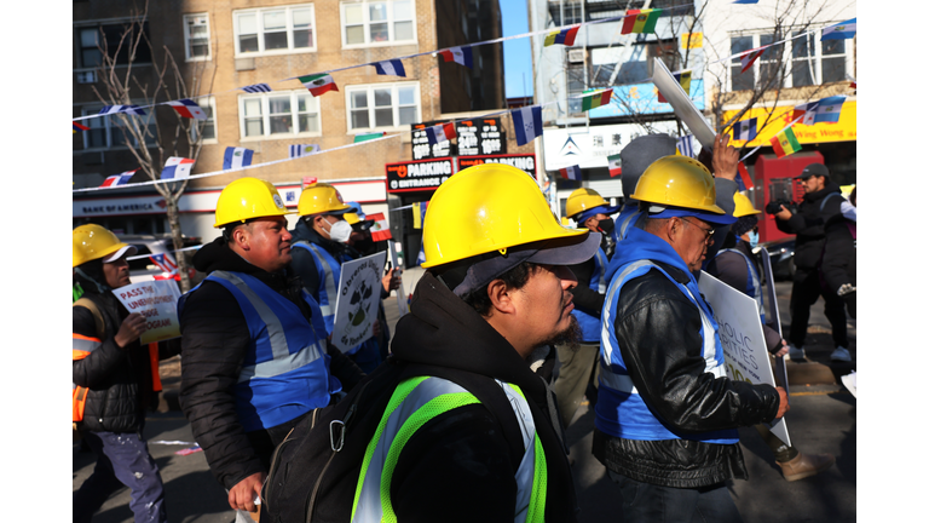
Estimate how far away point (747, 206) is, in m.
4.80
